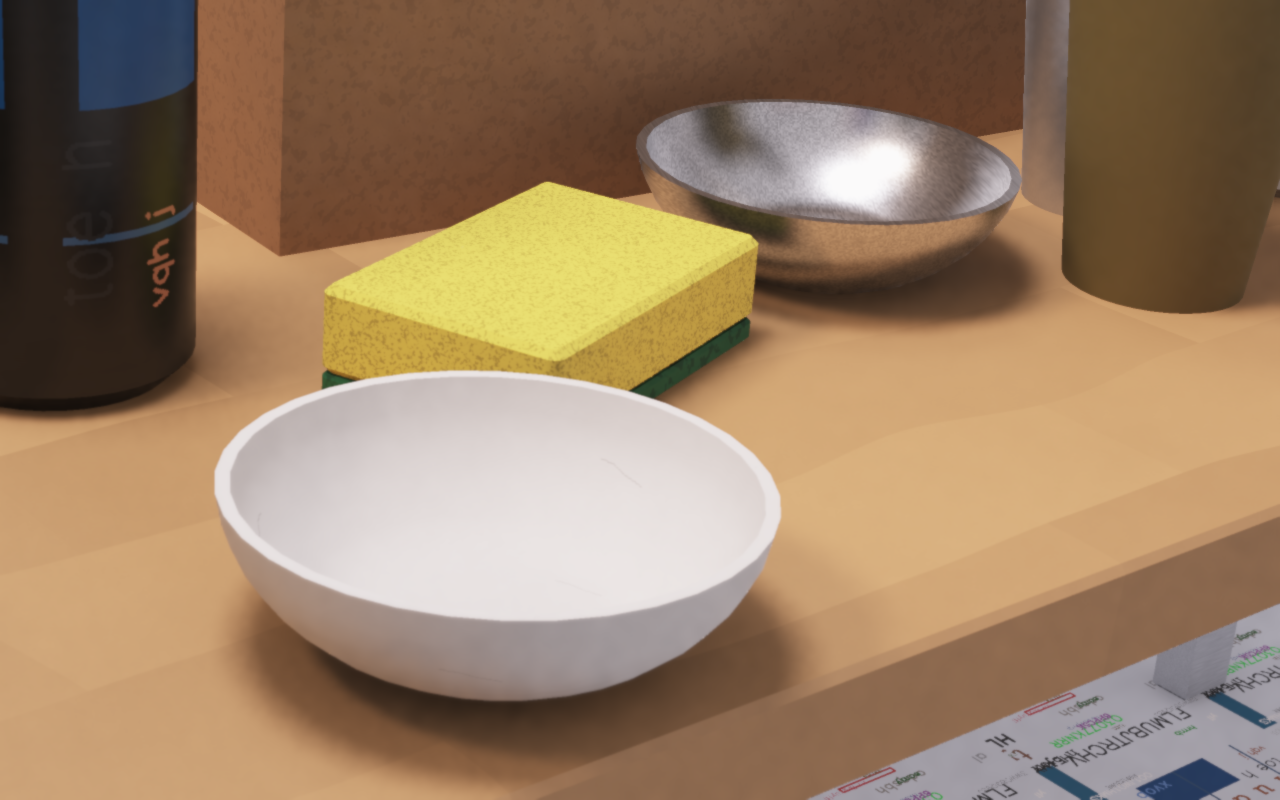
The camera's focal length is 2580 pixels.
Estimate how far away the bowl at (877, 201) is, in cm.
72.2
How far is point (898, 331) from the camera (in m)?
0.709
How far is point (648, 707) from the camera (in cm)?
51.4
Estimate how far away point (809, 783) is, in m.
0.538
